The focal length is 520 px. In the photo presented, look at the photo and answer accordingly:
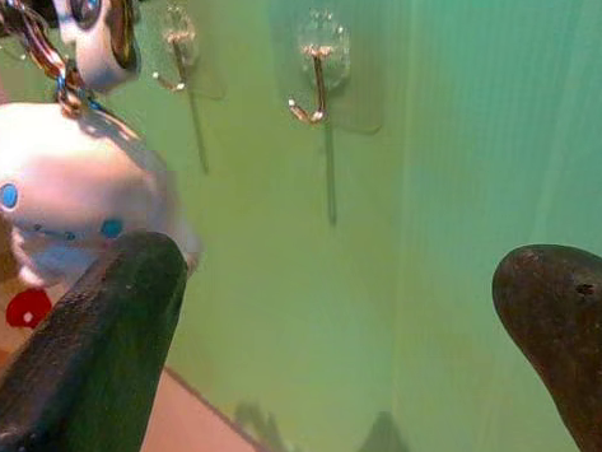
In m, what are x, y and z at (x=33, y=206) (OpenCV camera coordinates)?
(-0.051, -0.004, 0.099)

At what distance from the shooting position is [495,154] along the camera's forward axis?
164 mm

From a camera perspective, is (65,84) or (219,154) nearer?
(65,84)

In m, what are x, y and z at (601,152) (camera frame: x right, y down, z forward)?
(0.084, -0.021, 0.141)

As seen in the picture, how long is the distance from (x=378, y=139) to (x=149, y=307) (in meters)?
0.134

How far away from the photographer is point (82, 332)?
6.8cm

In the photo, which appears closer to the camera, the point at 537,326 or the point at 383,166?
the point at 537,326

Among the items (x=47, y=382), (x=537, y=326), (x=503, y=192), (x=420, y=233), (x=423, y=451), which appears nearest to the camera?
(x=47, y=382)

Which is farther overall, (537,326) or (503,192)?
(503,192)

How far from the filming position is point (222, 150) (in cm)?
27.7

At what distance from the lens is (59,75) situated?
0.300 feet

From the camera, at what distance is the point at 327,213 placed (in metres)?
0.237

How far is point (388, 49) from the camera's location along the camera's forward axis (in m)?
0.177

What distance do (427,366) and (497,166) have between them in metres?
0.106

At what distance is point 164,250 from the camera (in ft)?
0.325

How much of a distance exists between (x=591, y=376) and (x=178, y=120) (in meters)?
0.263

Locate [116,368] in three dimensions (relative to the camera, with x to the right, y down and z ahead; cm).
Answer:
(-2.5, 1.9, 7.0)

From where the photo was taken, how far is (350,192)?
0.221 metres

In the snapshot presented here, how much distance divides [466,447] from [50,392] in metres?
0.221

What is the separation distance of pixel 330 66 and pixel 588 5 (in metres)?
0.095

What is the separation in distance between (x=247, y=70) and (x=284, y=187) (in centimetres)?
5.8

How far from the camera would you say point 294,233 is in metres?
0.262

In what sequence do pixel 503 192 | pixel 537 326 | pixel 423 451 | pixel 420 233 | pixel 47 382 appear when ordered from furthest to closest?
pixel 423 451
pixel 420 233
pixel 503 192
pixel 537 326
pixel 47 382
